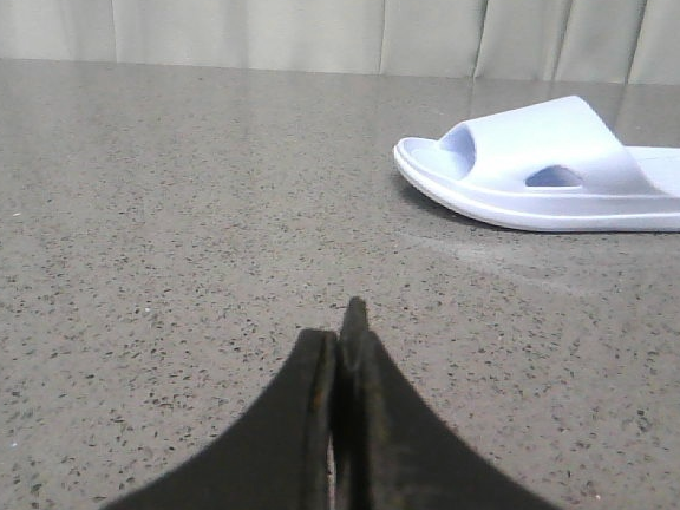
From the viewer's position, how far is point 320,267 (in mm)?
297

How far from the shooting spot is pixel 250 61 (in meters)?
0.71

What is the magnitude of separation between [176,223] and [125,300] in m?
0.08

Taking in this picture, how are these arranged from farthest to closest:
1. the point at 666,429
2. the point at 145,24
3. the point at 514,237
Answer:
the point at 145,24 > the point at 514,237 > the point at 666,429

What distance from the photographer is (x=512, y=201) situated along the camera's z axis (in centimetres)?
33.6

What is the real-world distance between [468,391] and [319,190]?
0.20 m

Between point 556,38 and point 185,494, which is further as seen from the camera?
point 556,38

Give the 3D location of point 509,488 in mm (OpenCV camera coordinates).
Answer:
(20, 27, 68)

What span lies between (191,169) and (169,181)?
26 millimetres

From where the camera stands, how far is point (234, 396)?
0.697 ft

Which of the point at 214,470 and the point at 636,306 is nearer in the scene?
the point at 214,470

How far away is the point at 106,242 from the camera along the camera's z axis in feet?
1.02

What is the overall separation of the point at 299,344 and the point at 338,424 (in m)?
0.02

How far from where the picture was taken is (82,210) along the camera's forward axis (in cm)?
34.3

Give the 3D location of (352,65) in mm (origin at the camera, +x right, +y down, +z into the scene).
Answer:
(15, -235, 713)

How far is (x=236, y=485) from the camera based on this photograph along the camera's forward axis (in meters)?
0.07

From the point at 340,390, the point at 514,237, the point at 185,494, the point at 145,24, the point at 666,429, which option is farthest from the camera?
the point at 145,24

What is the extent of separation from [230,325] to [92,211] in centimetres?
14.6

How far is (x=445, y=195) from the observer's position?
0.35 m

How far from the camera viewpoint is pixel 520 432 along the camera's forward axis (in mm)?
203

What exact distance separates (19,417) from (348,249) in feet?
0.56

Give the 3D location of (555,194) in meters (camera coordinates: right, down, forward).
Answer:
(0.124, -0.035, 0.333)

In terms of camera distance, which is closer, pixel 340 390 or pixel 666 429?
pixel 340 390
